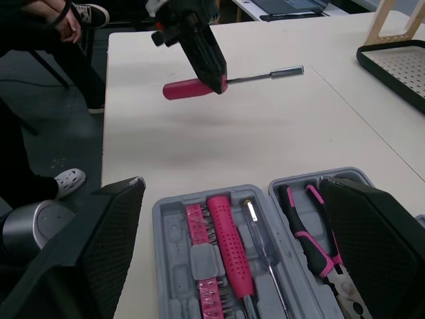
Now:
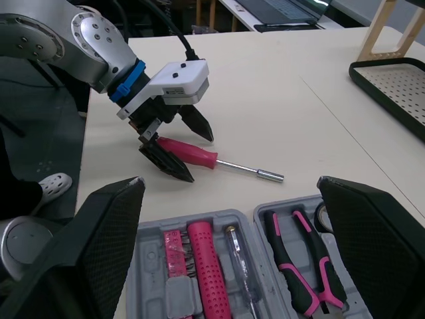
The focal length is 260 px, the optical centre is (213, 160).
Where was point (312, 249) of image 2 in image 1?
[325, 220]
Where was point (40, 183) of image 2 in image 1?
[55, 178]
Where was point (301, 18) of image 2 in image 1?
[307, 8]
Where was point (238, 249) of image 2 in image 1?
[255, 220]
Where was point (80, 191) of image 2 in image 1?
[104, 174]
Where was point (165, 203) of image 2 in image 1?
[184, 182]
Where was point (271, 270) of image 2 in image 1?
[288, 237]
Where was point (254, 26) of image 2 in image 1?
[260, 16]
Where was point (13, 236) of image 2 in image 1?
[42, 217]
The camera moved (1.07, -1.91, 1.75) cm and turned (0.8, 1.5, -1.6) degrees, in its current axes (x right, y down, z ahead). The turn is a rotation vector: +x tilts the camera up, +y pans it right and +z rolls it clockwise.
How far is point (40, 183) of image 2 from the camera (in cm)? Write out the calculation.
Match in image 1: (55, 178)
Lens distortion: small
With the camera's turn undone = (55, 178) rotated by (-0.8, -1.5, 1.6) degrees = (45, 177)
Parallax in y = 177 - 183 = -6 px, too small to triangulate
Estimated depth ≈ 102.3 cm
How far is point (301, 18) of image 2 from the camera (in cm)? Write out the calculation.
Match in image 1: (307, 8)
Lens distortion: small
With the camera's turn undone = (307, 8) rotated by (-0.8, -1.5, 1.6) degrees = (303, 17)
Parallax in x = 303 - 301 = 2 px, too small to triangulate
Estimated depth ≈ 97.3 cm
